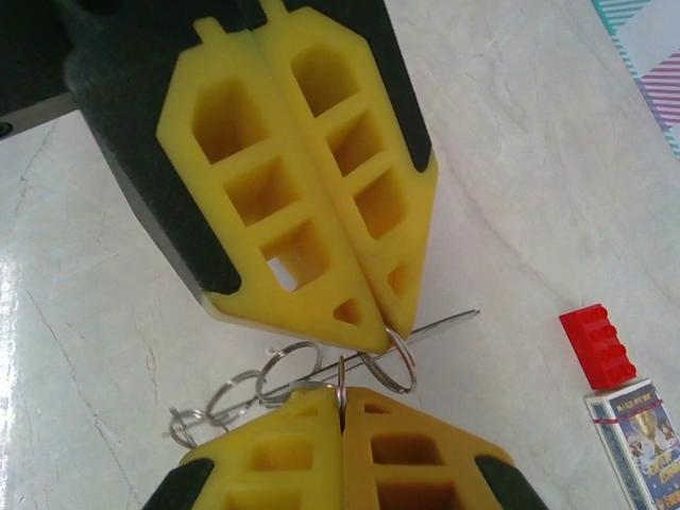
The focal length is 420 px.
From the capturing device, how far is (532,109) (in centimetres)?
45.8

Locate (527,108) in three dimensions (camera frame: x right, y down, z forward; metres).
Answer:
(0.211, -0.162, 0.455)

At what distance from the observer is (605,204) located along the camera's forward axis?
17.16 inches

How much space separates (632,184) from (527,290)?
230 millimetres

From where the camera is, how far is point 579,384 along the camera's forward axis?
336mm

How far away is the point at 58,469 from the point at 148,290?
102 mm

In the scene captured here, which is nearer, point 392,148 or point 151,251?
point 392,148

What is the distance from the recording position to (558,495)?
29.3 centimetres

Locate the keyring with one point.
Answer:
[260, 381]

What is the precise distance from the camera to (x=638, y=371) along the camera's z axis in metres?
0.361

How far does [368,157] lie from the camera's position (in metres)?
0.081

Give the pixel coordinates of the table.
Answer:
[510,159]

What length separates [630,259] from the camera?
1.362 feet

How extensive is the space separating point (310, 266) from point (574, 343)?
344 millimetres

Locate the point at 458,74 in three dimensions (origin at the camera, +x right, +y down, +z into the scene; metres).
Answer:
(0.130, -0.192, 0.439)

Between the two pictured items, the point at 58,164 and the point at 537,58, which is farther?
the point at 537,58

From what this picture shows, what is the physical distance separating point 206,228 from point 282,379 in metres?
0.216

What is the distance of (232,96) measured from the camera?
0.066 metres

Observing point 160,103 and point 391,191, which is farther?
point 391,191
